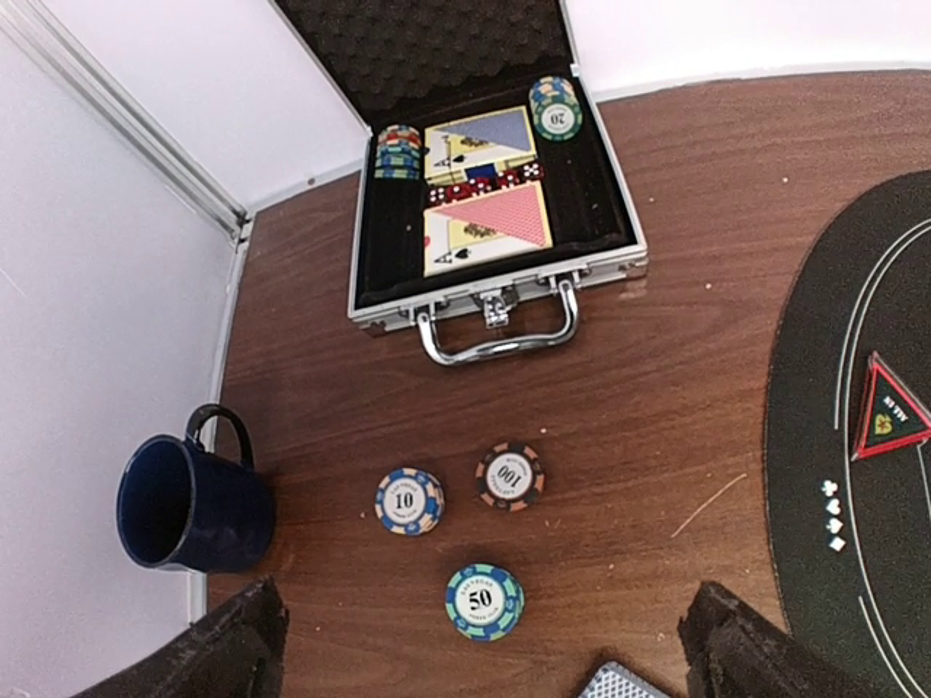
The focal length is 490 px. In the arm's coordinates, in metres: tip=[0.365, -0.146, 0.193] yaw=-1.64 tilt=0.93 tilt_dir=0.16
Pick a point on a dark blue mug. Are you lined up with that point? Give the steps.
Dark blue mug: pixel (195, 509)
Going straight down, the gripper lands at: (576, 599)
Gap right in the image: about -0.206 m
Gap up in the image: about 0.039 m
Image right, in the arm's axes = (cos(yaw), sin(yaw)) = (cos(-1.64), sin(-1.64)) = (-0.069, -0.998)
Image up, in the arm's axes = (-sin(yaw), cos(yaw)) = (0.998, -0.069)
Move = gap right * image right + gap up * image up = -0.206 * (-0.069, -0.998) + 0.039 * (0.998, -0.069) = (0.053, 0.203) m
New position = tip + move = (0.365, -0.146) + (0.053, 0.203) = (0.418, 0.057) m
Length of the move = sqrt(0.053^2 + 0.203^2) = 0.210 m
Lined up (within 0.02 m)? 0.210 >= 0.02, so no
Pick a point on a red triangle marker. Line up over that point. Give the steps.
Red triangle marker: pixel (893, 418)
Going straight down, the gripper lands at: (576, 599)
Gap right in the image: about 0.204 m
Gap up in the image: about 0.076 m
Image right, in the arm's axes = (cos(yaw), sin(yaw)) = (cos(-1.64), sin(-1.64)) = (-0.069, -0.998)
Image up, in the arm's axes = (-sin(yaw), cos(yaw)) = (0.998, -0.069)
Move = gap right * image right + gap up * image up = 0.204 * (-0.069, -0.998) + 0.076 * (0.998, -0.069) = (0.062, -0.209) m
New position = tip + move = (0.365, -0.146) + (0.062, -0.209) = (0.427, -0.355) m
Length of the move = sqrt(0.062^2 + (-0.209)^2) = 0.218 m
Lined up before the move (within 0.02 m)? 0.218 >= 0.02, so no
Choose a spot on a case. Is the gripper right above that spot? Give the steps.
Case: pixel (422, 64)
Going straight down, the gripper lands at: (576, 599)
Gap right in the image: about -0.080 m
Gap up in the image: about 0.396 m
Image right, in the arm's axes = (cos(yaw), sin(yaw)) = (cos(-1.64), sin(-1.64)) = (-0.069, -0.998)
Image up, in the arm's axes = (-sin(yaw), cos(yaw)) = (0.998, -0.069)
Move = gap right * image right + gap up * image up = -0.080 * (-0.069, -0.998) + 0.396 * (0.998, -0.069) = (0.401, 0.053) m
New position = tip + move = (0.365, -0.146) + (0.401, 0.053) = (0.766, -0.093) m
Length of the move = sqrt(0.401^2 + 0.053^2) = 0.404 m
Lined up (within 0.02 m)? 0.404 >= 0.02, so no
